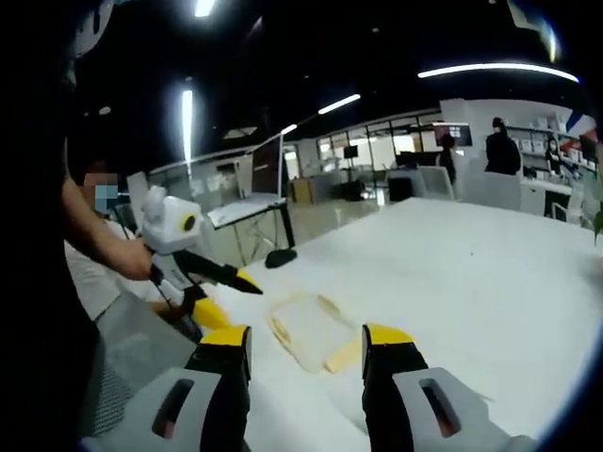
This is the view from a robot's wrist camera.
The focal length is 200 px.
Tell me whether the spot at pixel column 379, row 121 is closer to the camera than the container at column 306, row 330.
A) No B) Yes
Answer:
A
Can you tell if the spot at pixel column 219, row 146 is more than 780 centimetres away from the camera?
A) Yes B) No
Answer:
B
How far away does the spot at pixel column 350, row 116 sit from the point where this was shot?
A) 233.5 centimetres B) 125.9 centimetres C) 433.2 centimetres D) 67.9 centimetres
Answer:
C
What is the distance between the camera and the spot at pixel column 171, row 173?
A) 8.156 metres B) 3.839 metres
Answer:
B
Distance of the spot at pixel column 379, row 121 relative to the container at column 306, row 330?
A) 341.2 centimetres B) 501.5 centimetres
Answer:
B
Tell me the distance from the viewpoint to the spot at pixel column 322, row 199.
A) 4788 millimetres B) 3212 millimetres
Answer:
A
